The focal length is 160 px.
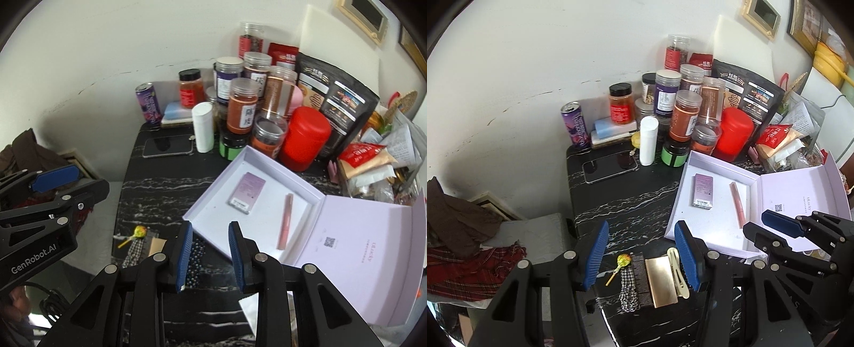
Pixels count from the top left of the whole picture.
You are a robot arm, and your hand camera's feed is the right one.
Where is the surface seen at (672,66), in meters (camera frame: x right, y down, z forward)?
(0.086, -0.294, 0.343)

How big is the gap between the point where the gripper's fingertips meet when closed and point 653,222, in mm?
242

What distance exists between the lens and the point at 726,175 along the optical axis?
1.371 feet

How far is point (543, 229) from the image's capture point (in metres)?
0.61

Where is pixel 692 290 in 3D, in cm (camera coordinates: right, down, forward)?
(11.2, 23.2, 27.7)

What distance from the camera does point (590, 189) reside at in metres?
0.41

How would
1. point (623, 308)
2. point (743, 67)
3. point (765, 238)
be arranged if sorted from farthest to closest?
point (743, 67) > point (623, 308) > point (765, 238)

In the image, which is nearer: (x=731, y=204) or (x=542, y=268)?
(x=542, y=268)

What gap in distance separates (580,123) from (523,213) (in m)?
0.63

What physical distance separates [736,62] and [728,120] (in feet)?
0.84

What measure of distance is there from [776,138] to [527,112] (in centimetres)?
74.8

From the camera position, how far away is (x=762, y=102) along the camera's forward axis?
1.120 ft

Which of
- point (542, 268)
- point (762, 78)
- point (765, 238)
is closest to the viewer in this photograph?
point (542, 268)

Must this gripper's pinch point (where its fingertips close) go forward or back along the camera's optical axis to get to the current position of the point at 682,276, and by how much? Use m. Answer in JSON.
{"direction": "forward", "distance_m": 0.148}

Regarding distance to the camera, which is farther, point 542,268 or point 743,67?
point 743,67

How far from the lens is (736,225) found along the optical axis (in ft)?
1.15

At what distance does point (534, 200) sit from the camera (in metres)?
0.65

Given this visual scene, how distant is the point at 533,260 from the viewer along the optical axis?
20.67 inches

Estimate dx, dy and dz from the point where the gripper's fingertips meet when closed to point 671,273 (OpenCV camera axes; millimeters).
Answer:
(59, 139, 137)

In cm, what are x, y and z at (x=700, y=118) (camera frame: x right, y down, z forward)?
(14.8, -14.9, 35.8)

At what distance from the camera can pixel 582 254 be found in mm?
72

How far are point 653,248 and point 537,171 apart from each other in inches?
19.27

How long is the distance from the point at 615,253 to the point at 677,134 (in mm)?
304

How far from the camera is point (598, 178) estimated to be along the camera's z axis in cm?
41.6

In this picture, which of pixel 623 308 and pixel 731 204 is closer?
pixel 623 308

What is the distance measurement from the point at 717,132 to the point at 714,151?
0.296 ft

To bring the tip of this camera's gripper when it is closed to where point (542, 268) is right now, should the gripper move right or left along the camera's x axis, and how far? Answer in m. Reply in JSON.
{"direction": "left", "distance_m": 0.048}
